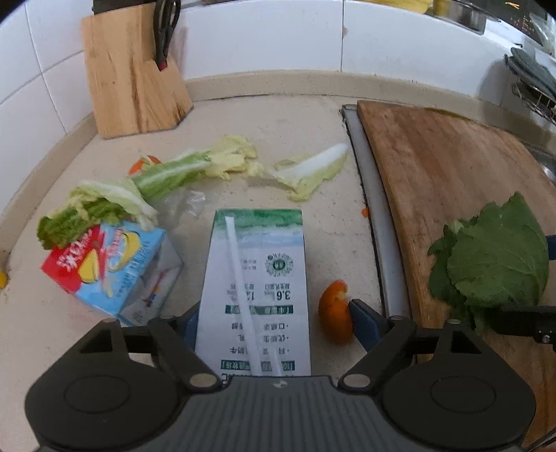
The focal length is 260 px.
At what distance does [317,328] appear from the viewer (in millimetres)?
151

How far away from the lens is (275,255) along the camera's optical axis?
0.443 feet

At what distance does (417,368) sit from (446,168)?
0.22m

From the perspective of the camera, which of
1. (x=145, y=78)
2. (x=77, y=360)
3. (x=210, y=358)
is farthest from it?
(x=145, y=78)

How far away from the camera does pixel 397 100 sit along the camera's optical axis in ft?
1.20

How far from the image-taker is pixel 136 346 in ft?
0.26

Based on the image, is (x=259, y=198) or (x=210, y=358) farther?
(x=259, y=198)

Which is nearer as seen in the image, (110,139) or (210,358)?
(210,358)

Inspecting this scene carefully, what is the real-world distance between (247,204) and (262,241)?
92 millimetres

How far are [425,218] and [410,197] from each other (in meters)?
0.02

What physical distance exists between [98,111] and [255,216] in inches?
14.22

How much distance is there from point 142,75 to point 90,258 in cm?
25.9

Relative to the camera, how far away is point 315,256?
0.614 ft

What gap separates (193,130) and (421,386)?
1.188 ft

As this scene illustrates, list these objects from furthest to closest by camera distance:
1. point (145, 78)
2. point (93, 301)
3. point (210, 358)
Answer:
point (145, 78), point (93, 301), point (210, 358)

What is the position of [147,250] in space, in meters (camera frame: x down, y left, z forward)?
(0.014, 0.080, 0.146)

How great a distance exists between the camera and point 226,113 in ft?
1.16

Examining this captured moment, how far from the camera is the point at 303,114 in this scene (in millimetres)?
336

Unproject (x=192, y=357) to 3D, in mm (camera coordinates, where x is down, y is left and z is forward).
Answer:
(39, 26, 69)

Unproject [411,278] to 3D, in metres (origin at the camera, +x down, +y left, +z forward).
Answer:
(0.033, -0.086, 0.151)

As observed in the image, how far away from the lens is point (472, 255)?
0.410 feet

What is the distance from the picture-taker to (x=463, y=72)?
308mm

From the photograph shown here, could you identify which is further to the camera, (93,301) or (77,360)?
(93,301)
